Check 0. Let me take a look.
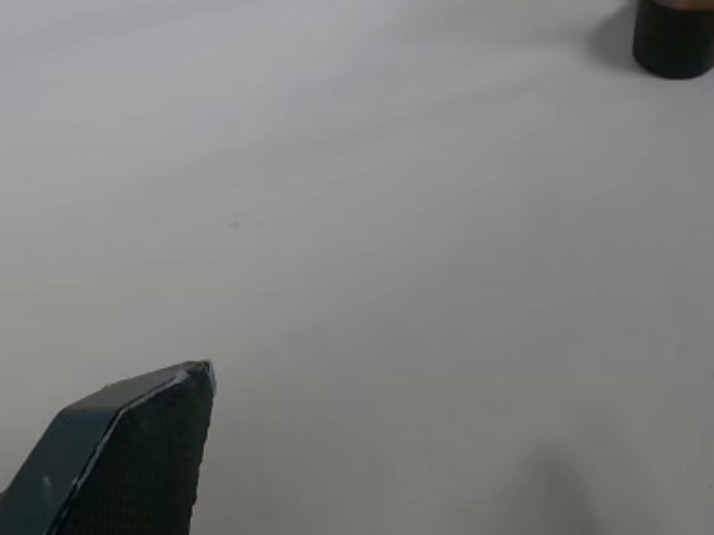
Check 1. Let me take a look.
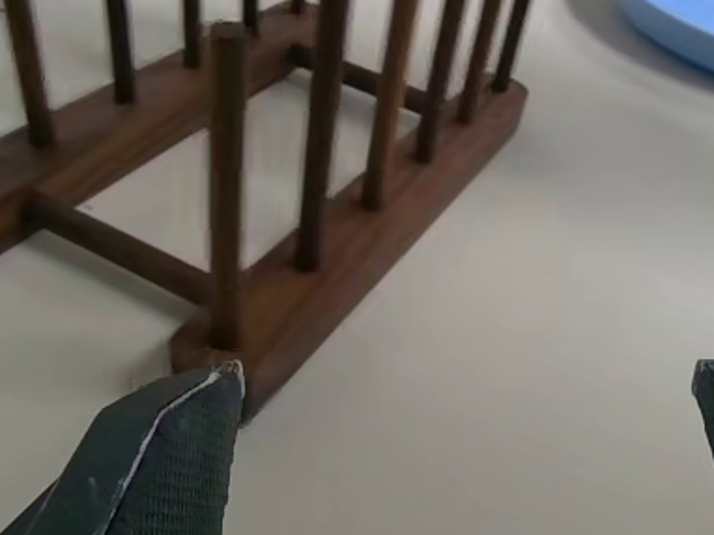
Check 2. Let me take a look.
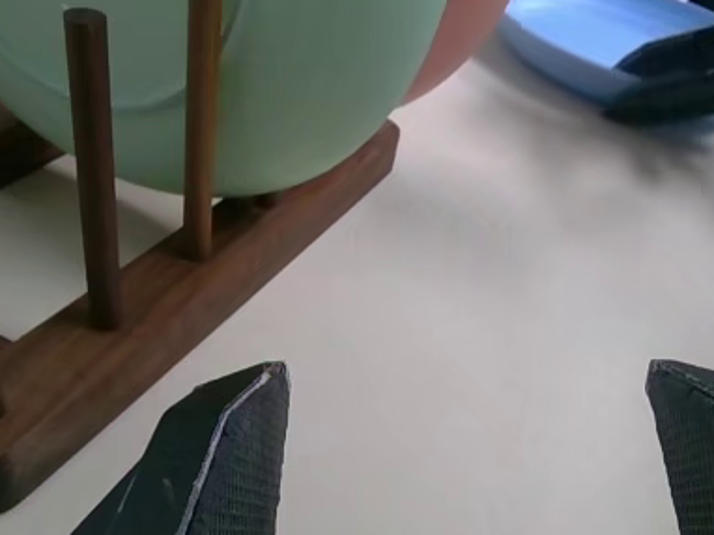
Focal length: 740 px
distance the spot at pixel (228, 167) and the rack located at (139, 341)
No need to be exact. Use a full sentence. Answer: Between the spot at pixel (228, 167) and the rack located at (139, 341), the distance is 6 cm.
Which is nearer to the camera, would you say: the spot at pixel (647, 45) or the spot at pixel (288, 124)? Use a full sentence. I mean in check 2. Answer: Between the spot at pixel (647, 45) and the spot at pixel (288, 124), the one closer to the camera is the spot at pixel (288, 124).
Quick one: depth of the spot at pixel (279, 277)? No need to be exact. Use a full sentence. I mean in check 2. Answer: Seen from the camera, the spot at pixel (279, 277) lies at a depth of 25 cm.
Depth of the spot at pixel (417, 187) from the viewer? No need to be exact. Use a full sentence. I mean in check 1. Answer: Measured from the camera, the spot at pixel (417, 187) is 26 cm away.
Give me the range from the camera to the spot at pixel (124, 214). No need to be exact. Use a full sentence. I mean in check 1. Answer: The camera sees the spot at pixel (124, 214) at a depth of 25 cm.
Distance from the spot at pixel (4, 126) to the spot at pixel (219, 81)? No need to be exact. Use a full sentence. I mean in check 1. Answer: The Euclidean distance from the spot at pixel (219, 81) to the spot at pixel (4, 126) measures 17 cm.
